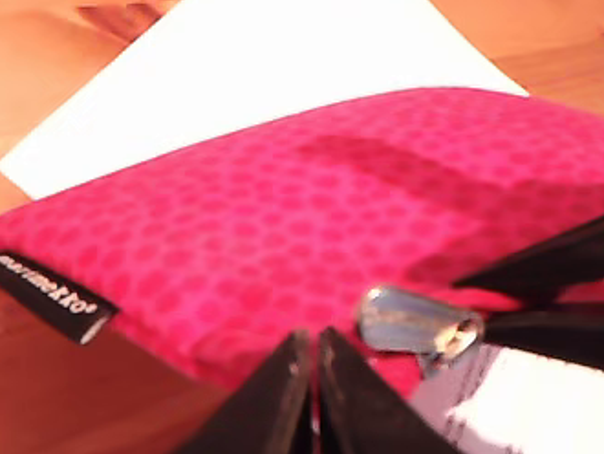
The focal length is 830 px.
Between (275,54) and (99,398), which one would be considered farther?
(275,54)

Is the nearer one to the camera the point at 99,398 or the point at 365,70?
the point at 99,398

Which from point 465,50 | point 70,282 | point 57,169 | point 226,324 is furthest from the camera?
point 465,50

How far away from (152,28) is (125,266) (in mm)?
141

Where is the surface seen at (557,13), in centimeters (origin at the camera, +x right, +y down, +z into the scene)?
(13.9, -11.6, 44.8)

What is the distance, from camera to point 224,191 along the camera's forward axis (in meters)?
0.204

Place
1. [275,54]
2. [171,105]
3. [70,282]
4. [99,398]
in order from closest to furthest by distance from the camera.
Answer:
1. [70,282]
2. [99,398]
3. [171,105]
4. [275,54]

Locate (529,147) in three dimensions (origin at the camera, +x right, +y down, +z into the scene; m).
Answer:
(0.057, -0.020, 0.207)

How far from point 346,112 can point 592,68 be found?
0.833 ft

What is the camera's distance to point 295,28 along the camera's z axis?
338mm

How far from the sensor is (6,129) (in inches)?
10.03

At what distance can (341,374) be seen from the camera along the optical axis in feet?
0.373

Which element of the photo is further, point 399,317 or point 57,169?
point 57,169

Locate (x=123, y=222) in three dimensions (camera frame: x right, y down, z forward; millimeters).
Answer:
(-43, -1, 199)

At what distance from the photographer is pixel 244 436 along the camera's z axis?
0.097 m

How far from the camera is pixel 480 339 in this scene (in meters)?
0.145

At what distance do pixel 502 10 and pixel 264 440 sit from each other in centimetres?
36.9

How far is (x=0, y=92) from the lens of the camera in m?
0.259

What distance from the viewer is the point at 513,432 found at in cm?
30.7

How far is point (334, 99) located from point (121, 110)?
9.2 centimetres

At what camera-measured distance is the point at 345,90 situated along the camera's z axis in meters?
0.337

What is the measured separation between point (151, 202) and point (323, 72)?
15.0 cm

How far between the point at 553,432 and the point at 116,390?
169 millimetres
